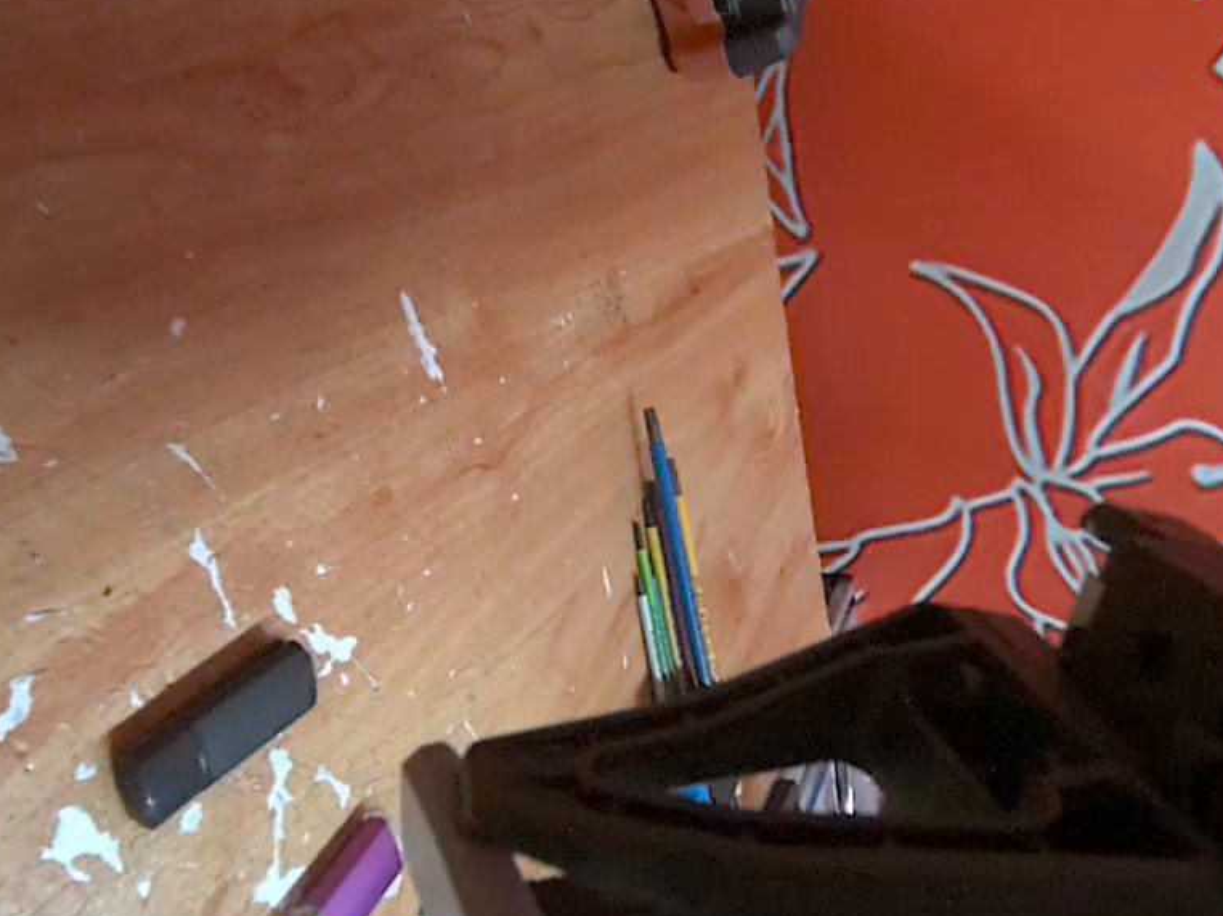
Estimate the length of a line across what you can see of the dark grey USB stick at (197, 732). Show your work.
Physical size ≈ 5.2 cm
Edge pixels: (119, 793), (304, 650)
Apparent size = √((304 - 119)² + (793 - 650)²) = 234 px
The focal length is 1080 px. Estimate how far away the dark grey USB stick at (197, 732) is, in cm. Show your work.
Depth = focal length × physical size / apparent size = 1080 × 5.2 / 234 = 24.0 cm
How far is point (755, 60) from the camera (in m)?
0.482
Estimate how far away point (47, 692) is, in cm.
20.4
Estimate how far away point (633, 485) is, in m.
0.452
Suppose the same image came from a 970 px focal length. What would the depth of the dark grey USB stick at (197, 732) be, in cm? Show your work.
Depth = focal length × physical size / apparent size = 970 × 5.2 / 234 = 21.6 cm
